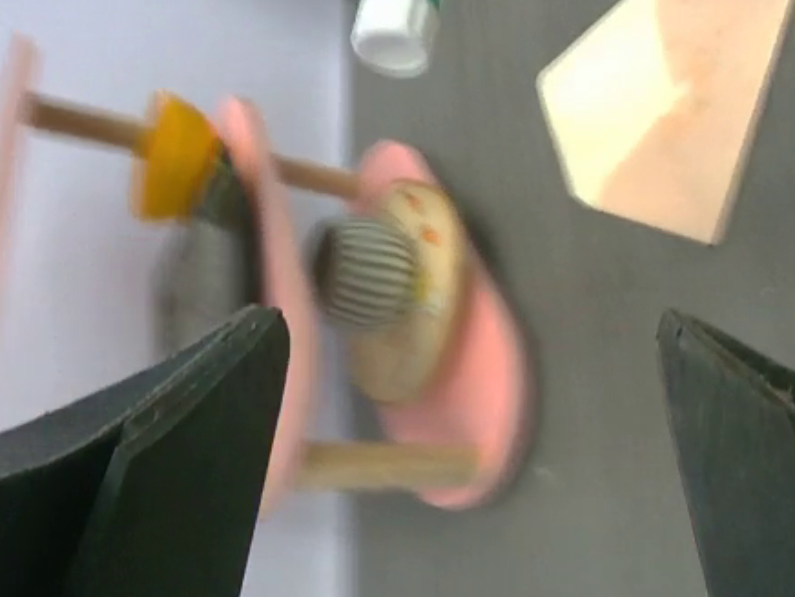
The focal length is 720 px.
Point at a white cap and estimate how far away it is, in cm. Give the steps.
Location: (396, 24)
Edge pixels: (354, 22), (433, 41)
Apparent span = √((433 - 354)² + (41 - 22)²) = 81 px
Actual span ≈ 1.9 cm
Distance from the camera = focal length · actual span / apparent span = 720 · 1.9 / 81 = 16.9 cm
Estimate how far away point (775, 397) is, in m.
0.095
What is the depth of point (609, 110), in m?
0.497
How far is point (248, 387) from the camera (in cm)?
12.3
